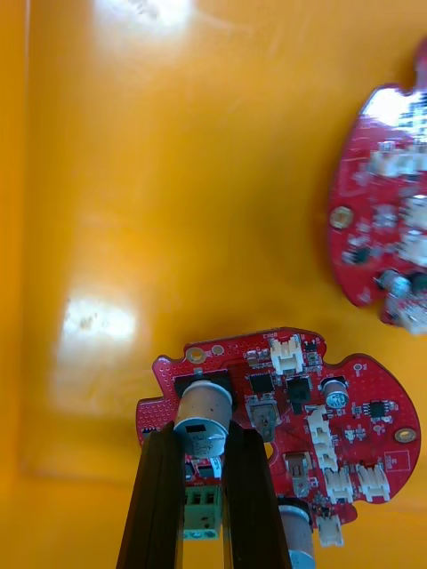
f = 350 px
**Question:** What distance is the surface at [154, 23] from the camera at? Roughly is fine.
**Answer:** 0.09 meters

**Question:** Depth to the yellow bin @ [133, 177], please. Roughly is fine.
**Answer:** 0.11 meters

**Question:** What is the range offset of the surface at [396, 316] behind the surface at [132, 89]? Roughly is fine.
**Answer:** 0.02 meters

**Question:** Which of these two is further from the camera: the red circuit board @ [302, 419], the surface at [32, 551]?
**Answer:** The surface at [32, 551]

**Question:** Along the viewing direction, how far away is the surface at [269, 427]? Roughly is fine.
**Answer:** 0.11 meters

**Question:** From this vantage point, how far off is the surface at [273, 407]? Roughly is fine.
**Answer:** 0.11 meters

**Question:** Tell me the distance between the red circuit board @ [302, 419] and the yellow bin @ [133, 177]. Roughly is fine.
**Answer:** 0.09 meters

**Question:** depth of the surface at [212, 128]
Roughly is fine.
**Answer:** 0.10 meters

